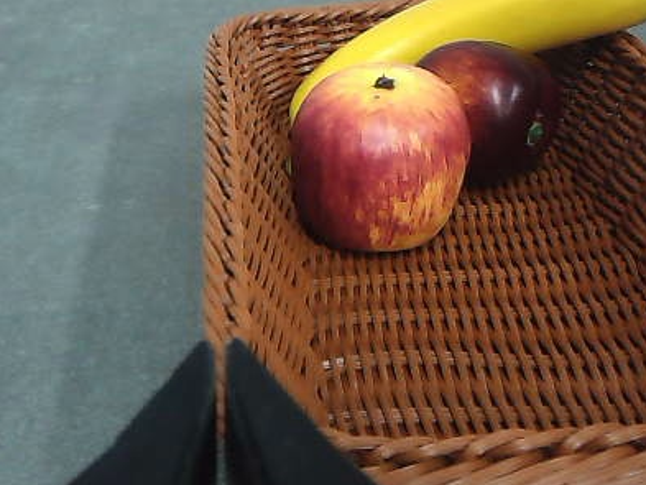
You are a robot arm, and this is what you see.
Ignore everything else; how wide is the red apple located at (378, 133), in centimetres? Approximately 6.7 centimetres.
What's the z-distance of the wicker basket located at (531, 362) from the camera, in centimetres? It's roughly 25.8 centimetres from the lens.
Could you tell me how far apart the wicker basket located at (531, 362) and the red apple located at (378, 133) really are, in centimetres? It comes to 9.5 centimetres.
